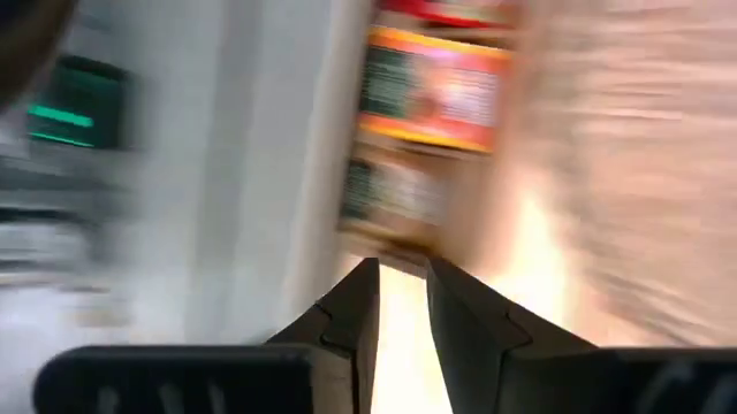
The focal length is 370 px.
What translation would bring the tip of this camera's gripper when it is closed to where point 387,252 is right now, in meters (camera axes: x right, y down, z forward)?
(0.002, 0.010, 0.151)

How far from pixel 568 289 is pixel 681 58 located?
0.151 metres

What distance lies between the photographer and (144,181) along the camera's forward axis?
583mm

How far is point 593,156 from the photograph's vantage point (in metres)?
0.235

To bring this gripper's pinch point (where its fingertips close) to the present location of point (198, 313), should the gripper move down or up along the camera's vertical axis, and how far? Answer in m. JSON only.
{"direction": "down", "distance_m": 0.126}

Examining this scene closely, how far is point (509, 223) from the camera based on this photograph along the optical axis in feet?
0.884

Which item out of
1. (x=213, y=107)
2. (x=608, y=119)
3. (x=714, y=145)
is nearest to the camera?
(x=714, y=145)

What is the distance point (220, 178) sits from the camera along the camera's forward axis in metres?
0.492

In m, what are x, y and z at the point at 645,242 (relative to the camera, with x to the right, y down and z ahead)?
(0.164, 0.019, 0.220)

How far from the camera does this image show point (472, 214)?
0.241 m

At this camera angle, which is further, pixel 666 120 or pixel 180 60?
pixel 180 60

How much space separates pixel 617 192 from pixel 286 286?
325 millimetres

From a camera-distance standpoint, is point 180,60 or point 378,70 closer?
point 378,70

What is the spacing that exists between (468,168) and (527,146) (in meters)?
0.054

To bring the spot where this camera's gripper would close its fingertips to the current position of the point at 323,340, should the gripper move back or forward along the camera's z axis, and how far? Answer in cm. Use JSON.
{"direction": "back", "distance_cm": 4.8}

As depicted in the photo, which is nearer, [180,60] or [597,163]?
[597,163]

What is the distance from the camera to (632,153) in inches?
8.77

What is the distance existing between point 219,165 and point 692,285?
0.487 metres

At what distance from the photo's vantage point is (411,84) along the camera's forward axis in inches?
9.38

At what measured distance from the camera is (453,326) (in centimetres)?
8.1

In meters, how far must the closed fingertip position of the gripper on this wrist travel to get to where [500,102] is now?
0.165

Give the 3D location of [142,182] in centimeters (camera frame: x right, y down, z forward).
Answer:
(-36.1, -4.5, 58.5)

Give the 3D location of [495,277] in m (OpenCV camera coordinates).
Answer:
(0.093, 0.050, 0.276)

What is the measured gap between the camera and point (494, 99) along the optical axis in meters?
0.232

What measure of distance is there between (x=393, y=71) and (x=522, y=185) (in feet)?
0.392

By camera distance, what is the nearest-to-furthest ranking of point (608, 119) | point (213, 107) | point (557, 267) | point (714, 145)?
point (714, 145)
point (608, 119)
point (557, 267)
point (213, 107)

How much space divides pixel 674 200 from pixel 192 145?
0.532 m
